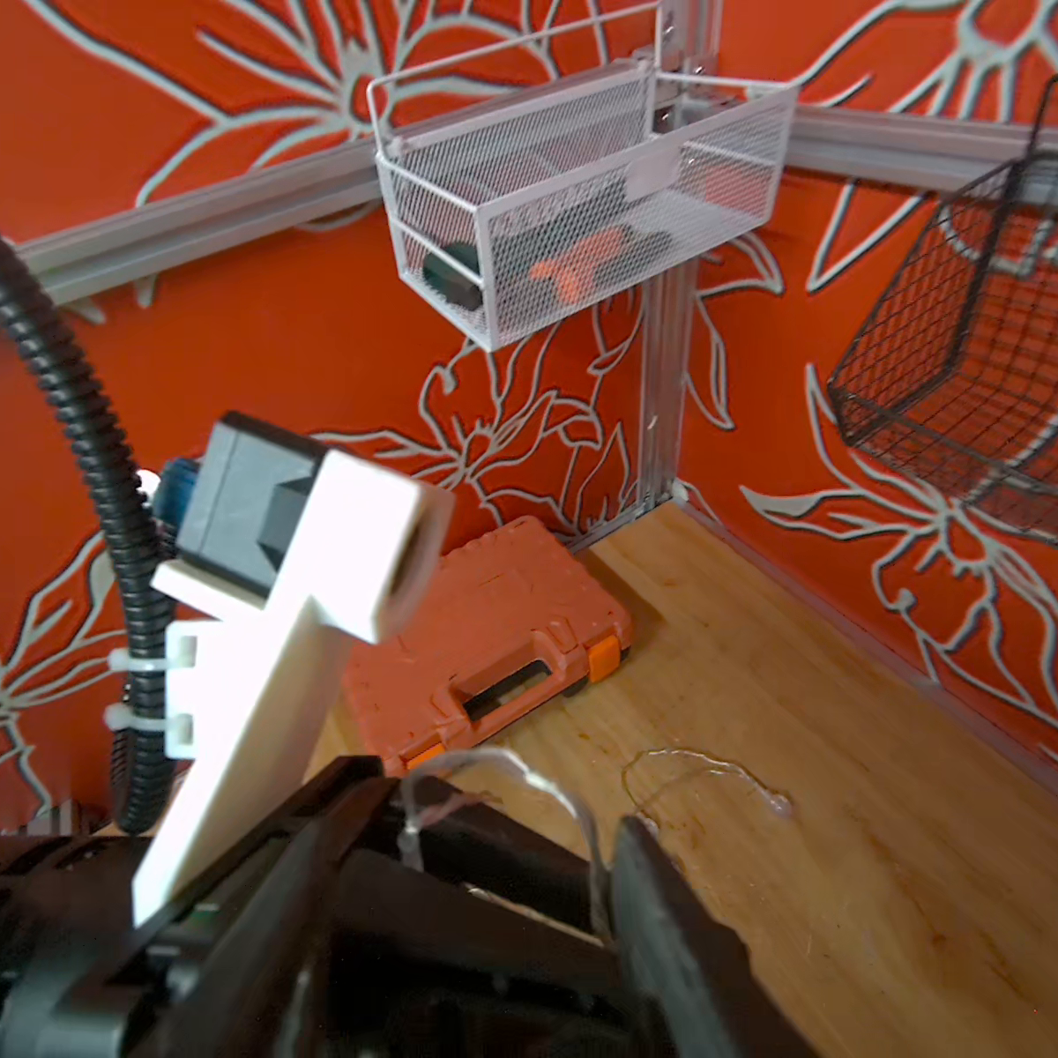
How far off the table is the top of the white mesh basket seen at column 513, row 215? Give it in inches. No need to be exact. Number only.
17

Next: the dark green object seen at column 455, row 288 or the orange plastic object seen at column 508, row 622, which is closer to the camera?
dark green object

